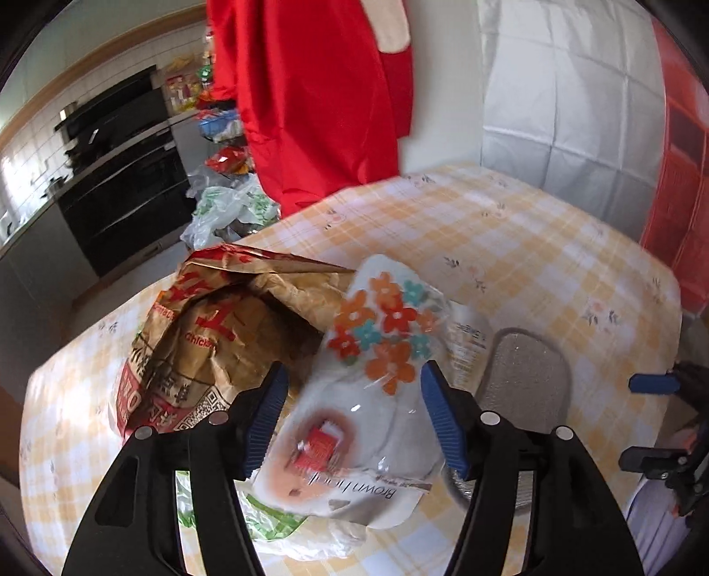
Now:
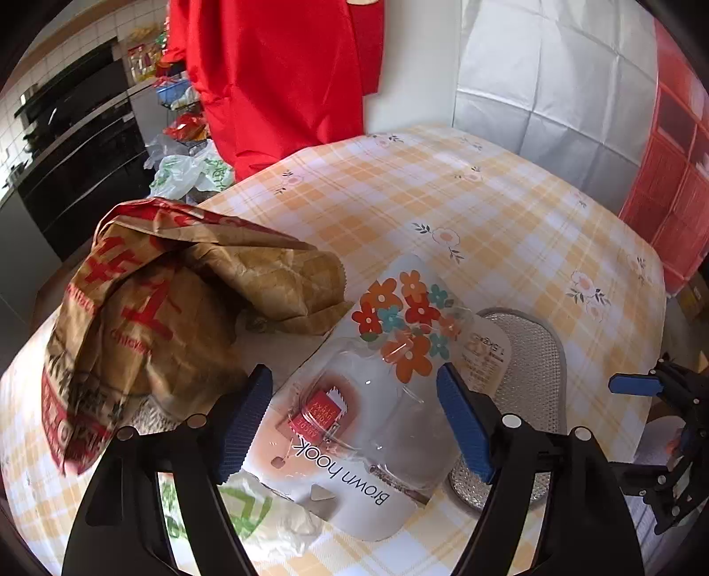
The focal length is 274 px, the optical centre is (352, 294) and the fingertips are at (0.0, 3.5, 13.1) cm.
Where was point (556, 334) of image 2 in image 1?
[567, 353]
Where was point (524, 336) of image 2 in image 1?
[536, 355]
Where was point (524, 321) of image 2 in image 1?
[537, 342]
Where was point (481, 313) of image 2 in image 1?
[497, 334]
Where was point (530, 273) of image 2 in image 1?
[547, 299]
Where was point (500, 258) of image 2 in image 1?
[521, 287]
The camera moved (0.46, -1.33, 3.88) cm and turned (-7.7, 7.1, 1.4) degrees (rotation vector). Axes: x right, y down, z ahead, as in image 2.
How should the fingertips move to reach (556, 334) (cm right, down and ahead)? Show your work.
Same point in image 1: (567, 353)
Lens distortion: too large to triangulate
Depth by eye ≈ 18.1 cm
Right of the camera ≈ 17.1 cm
Down from the camera ≈ 3.3 cm
From the fingertips = (right, down, depth) - fingertips = (17.1, 3.3, 18.1) - (0.0, 3.5, 13.1) = (17.1, -0.2, 5.0) cm
Would the fingertips close on that exact spot? no
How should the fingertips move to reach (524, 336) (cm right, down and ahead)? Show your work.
Same point in image 1: (536, 355)
Lens distortion: too large to triangulate
Depth by eye ≈ 17.7 cm
Right of the camera ≈ 13.1 cm
Down from the camera ≈ 3.2 cm
From the fingertips = (right, down, depth) - fingertips = (13.1, 3.2, 17.7) - (0.0, 3.5, 13.1) = (13.1, -0.3, 4.6) cm
Would the fingertips close on that exact spot? no
